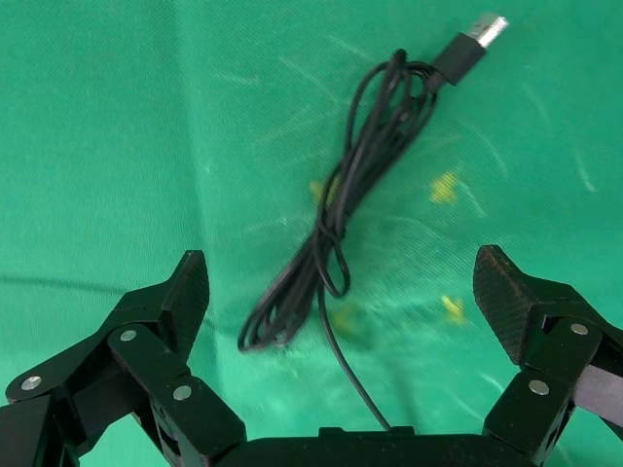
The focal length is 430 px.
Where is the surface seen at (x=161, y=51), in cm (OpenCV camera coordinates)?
(-5.2, -6.4, 14.8)

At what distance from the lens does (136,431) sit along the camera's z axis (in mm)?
160

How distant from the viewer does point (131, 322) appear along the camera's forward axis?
0.344ft

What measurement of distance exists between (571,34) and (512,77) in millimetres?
29

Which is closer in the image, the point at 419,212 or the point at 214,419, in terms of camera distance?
the point at 214,419

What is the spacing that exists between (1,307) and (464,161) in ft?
0.587

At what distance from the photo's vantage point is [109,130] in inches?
5.88

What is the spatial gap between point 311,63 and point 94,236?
0.327 ft

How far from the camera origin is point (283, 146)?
155mm

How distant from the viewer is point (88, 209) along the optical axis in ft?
0.496

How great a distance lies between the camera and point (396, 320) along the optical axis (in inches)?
6.52

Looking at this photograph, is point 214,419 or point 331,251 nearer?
point 214,419

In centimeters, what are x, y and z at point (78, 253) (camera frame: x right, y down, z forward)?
(-8.4, 0.7, 15.2)

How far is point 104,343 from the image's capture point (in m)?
0.100

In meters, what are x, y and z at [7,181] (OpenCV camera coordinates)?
(-0.106, -0.018, 0.148)

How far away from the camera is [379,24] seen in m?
0.155

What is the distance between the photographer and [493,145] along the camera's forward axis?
163 millimetres

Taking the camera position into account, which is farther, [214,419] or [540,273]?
[540,273]

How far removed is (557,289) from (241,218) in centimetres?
10.4

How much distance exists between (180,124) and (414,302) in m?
0.110

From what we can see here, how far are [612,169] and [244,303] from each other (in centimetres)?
15.5
